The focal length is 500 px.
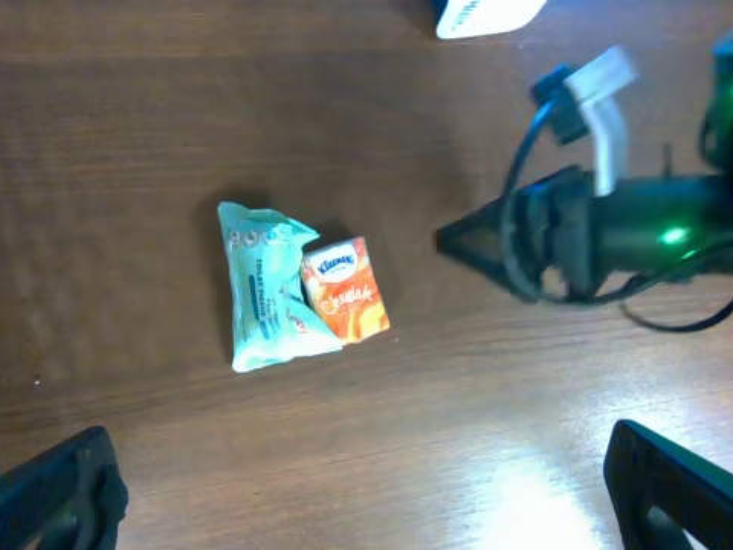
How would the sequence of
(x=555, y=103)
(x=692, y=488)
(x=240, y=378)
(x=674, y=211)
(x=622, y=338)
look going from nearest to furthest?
(x=692, y=488) → (x=674, y=211) → (x=555, y=103) → (x=240, y=378) → (x=622, y=338)

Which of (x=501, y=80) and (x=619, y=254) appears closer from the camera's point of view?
(x=619, y=254)

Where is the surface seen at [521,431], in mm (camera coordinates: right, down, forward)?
(139, 141, 445)

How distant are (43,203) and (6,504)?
0.36m

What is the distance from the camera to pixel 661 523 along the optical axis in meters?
0.08

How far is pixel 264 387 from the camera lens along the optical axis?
0.40m

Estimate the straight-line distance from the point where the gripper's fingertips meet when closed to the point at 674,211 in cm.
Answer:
24.1

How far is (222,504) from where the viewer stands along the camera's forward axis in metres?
0.39

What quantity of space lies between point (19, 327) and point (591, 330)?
1.549 ft

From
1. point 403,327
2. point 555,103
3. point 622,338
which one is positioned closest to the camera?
point 555,103

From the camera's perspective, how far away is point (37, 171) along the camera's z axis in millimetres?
357

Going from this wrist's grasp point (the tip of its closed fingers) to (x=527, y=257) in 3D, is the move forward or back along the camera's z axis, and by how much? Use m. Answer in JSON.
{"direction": "forward", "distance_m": 0.190}

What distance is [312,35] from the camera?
39.7cm

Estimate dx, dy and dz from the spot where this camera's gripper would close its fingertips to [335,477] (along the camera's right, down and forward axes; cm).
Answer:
(-2.5, 13.4, 31.5)

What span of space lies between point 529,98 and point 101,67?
348 millimetres

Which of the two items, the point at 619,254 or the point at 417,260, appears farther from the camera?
the point at 417,260

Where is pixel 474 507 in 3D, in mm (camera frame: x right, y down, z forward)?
(95, 206, 437)

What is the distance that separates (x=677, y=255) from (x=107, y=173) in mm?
379

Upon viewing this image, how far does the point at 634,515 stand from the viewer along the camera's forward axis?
0.283 feet

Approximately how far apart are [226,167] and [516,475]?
1.199ft

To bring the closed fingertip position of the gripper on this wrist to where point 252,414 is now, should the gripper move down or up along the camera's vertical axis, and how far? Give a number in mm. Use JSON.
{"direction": "down", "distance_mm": 78}

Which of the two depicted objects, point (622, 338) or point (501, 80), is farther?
point (622, 338)

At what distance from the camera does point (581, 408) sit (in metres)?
0.46

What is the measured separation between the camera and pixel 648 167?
46.5 cm

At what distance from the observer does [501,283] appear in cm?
30.8

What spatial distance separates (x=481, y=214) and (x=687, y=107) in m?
0.32

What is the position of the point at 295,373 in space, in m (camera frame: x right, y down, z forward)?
(-0.058, 0.080, 0.401)
